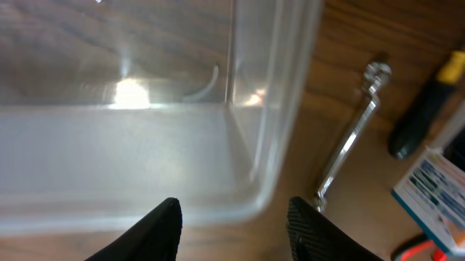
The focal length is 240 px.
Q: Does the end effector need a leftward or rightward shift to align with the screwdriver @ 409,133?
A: Right.
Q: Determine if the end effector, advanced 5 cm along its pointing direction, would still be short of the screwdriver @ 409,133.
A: yep
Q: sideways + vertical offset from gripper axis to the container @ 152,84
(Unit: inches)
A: It's 2 in to the left and 1 in up in the gripper's frame.
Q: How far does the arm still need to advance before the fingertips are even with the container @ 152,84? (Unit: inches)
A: 4 in in the pointing direction.
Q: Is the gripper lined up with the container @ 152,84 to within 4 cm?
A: nope
